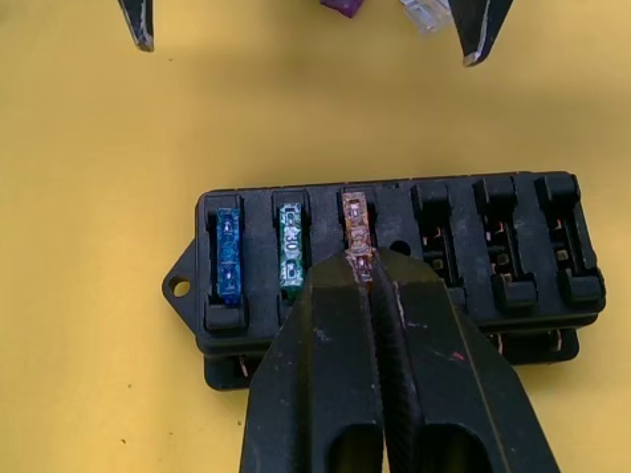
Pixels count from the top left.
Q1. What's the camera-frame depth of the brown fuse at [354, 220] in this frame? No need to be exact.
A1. 0.12 m

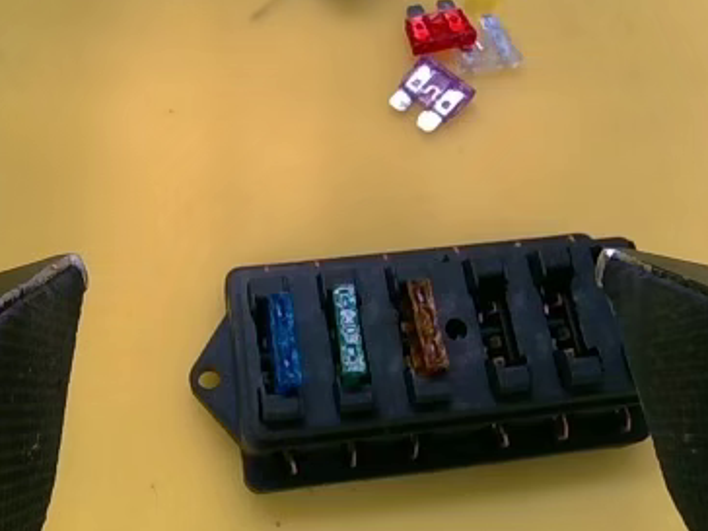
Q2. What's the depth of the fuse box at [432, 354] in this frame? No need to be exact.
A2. 0.16 m

